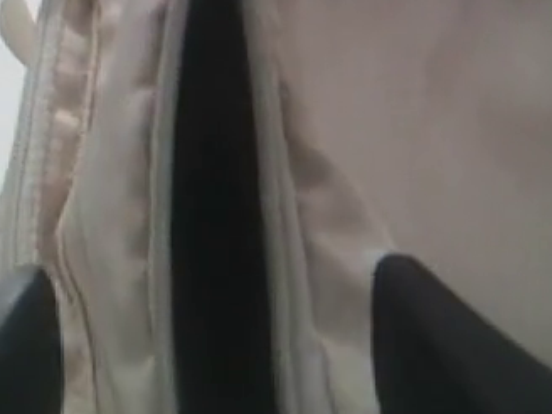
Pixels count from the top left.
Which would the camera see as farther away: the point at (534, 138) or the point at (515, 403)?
point at (534, 138)
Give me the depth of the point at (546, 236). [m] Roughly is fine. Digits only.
0.31
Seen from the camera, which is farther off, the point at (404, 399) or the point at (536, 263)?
point at (536, 263)
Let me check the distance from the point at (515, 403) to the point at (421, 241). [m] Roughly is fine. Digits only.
0.21
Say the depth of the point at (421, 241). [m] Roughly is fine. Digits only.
0.30
